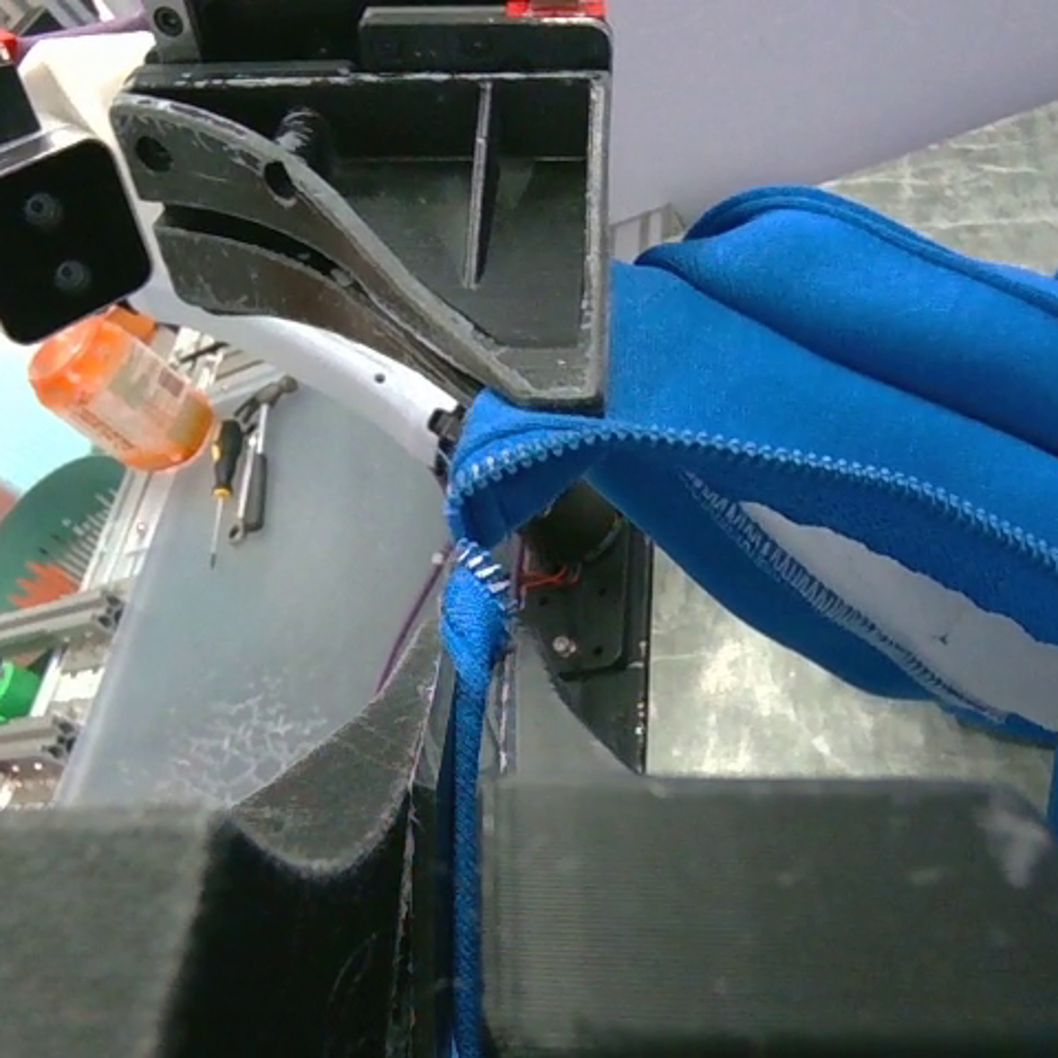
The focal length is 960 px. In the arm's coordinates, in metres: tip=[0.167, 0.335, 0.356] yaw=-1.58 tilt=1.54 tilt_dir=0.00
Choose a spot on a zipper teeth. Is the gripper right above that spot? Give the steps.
Zipper teeth: pixel (532, 452)
Spot straight below the gripper: (923, 1031)
Error right in the image ≈ 0.016 m, after correcting for the viewing angle (in raw pixels, the point is left of the landing spot)
Error up in the image ≈ 0.020 m
Image right, in the arm's axes = (cos(yaw), sin(yaw)) = (cos(-1.58), sin(-1.58)) = (-0.009, -1.000)
Image up, in the arm's axes = (-sin(yaw), cos(yaw)) = (1.000, -0.009)
Move = error right × image right + error up × image up = 0.016 × (-0.009, -1.000) + 0.020 × (1.000, -0.009) = (0.020, -0.016) m
New position = tip + move = (0.167, 0.335) + (0.020, -0.016) = (0.187, 0.319) m
Length of the move = √(0.020² + (-0.016)²) = 0.026 m
Lined up (within 0.02 m)? 0.026 ≥ 0.02, so no
